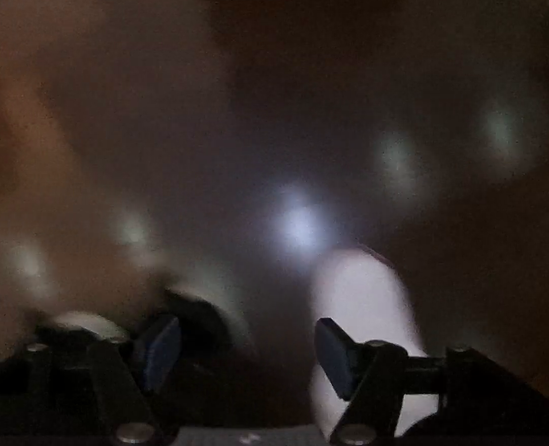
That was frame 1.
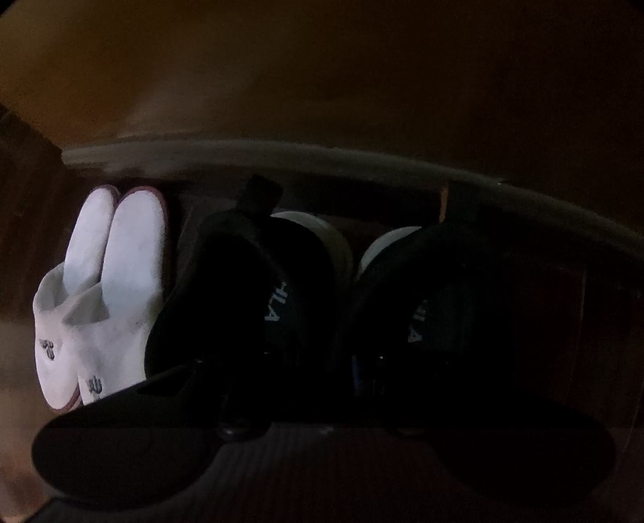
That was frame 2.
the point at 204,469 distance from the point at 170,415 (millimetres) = 19
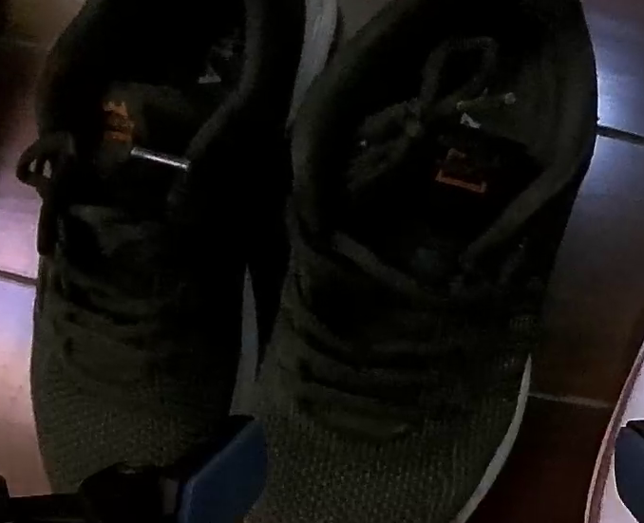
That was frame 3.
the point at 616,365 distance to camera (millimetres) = 285
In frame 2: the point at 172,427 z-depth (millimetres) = 52
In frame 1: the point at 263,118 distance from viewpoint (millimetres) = 484
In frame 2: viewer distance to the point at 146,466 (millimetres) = 39
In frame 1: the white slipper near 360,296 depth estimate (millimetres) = 392
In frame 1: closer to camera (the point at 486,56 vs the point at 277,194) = point at 277,194
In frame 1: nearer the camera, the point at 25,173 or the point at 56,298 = point at 56,298
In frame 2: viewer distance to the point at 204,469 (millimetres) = 42
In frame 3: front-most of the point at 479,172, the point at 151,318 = point at 479,172
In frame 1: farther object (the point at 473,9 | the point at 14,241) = point at 473,9
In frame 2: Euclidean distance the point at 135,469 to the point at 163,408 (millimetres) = 20
